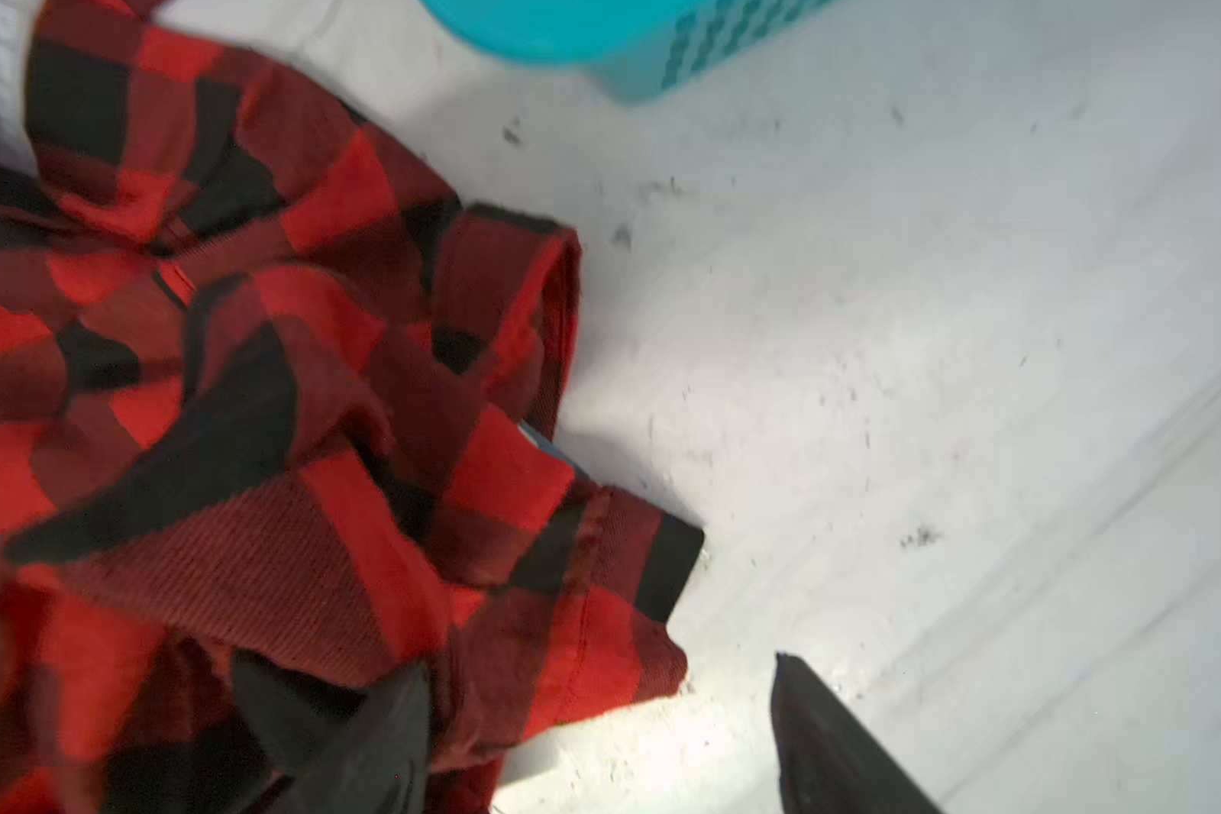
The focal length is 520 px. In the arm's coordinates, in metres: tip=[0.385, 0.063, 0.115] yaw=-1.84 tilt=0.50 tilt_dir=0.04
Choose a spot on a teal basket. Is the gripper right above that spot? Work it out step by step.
Teal basket: at (645, 16)
Spot straight below the gripper: (629, 555)
Offset right in the image: about 0.011 m
Offset up in the image: about 0.112 m
Image right, in the arm's axes = (cos(yaw), sin(yaw)) = (cos(-1.84), sin(-1.84)) = (-0.266, -0.964)
Image up, in the arm's axes = (-sin(yaw), cos(yaw)) = (0.964, -0.266)
Move = offset right * image right + offset up * image up = 0.011 * (-0.266, -0.964) + 0.112 * (0.964, -0.266) = (0.105, -0.040) m
Goal = tip + move = (0.385, 0.063) + (0.105, -0.040) = (0.490, 0.023) m
Distance to move = sqrt(0.105^2 + (-0.040)^2) = 0.112 m
Lined up (within 0.02 m)? 0.112 >= 0.02, so no
